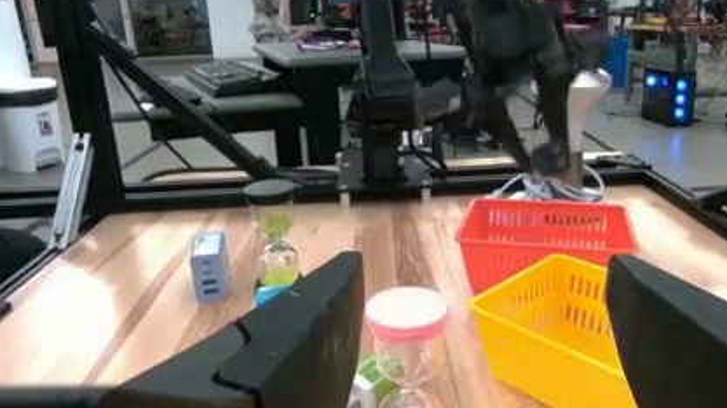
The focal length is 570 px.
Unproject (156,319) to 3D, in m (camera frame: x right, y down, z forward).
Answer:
(-0.173, 0.098, 0.509)

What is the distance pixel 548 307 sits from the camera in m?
0.443

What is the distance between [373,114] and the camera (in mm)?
718

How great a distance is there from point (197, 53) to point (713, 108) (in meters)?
3.857

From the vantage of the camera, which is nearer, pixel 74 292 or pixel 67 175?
pixel 74 292

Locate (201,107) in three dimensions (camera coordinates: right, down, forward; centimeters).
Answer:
(-31.8, -19.4, 117.2)

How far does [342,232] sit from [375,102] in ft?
0.554

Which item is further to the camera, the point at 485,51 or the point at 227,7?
the point at 227,7

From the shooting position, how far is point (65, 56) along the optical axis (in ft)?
2.360

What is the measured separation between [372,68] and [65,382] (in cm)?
45.5

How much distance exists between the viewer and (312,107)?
1.230 meters

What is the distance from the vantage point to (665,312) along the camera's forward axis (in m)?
0.079

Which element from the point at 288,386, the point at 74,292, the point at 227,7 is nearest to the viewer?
the point at 288,386

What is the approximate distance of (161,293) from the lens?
55.3 centimetres

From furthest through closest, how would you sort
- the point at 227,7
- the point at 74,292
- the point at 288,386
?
the point at 227,7 → the point at 74,292 → the point at 288,386

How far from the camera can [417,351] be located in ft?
0.969

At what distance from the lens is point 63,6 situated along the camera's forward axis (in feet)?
2.298

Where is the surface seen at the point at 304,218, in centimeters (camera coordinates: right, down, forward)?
(-7.1, 1.8, 72.2)

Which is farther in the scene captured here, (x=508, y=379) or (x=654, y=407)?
(x=508, y=379)

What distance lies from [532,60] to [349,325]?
409 millimetres

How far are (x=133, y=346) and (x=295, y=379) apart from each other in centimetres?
44.5

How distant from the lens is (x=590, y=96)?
0.597 m
